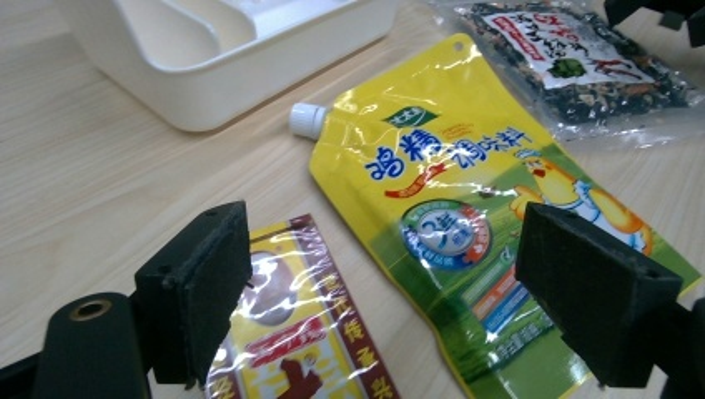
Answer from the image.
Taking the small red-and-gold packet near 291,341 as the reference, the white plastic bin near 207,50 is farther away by 7.5 cm.
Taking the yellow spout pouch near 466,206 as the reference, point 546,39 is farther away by 13.3 cm.
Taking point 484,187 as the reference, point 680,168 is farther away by 5.6 cm.
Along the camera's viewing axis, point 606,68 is 29.3 cm out.
